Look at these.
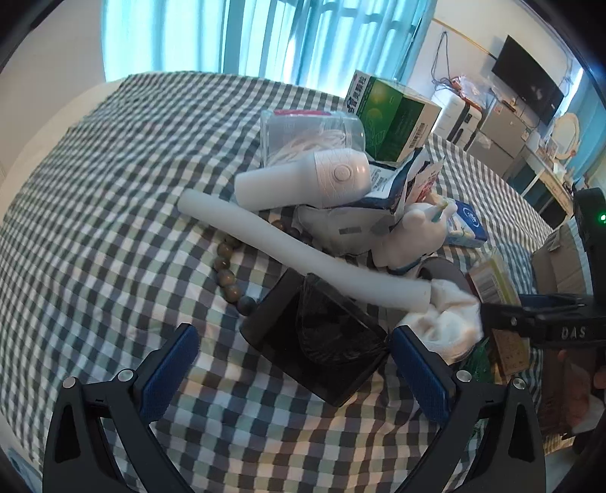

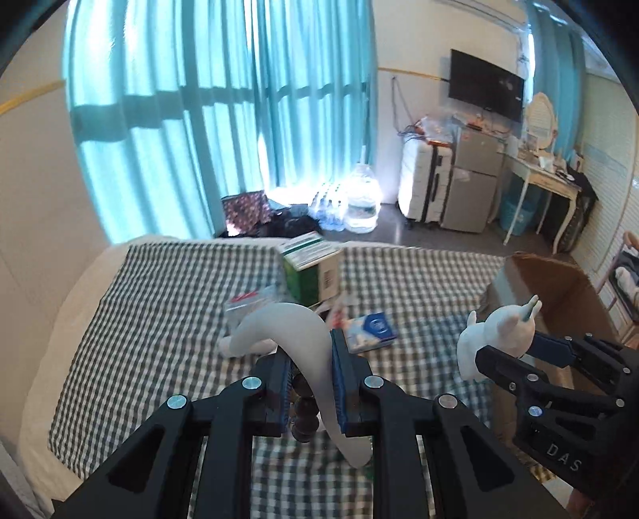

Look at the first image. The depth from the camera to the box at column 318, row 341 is 10.3 cm.
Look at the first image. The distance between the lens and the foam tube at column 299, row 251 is 13.8 cm.
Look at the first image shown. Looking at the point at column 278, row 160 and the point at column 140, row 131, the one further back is the point at column 140, row 131.
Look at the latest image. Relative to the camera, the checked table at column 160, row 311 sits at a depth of 39.7 cm.
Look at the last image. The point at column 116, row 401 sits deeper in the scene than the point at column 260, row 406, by 19.1 cm.
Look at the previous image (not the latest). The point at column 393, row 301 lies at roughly 12.0 cm from the camera.
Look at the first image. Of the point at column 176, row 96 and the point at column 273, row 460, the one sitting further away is the point at column 176, row 96.
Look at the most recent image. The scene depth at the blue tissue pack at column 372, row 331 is 33.2 cm.
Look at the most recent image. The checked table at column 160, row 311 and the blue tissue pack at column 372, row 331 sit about 37.3 cm from each other.
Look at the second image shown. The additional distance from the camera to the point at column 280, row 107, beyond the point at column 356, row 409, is 152.1 cm.
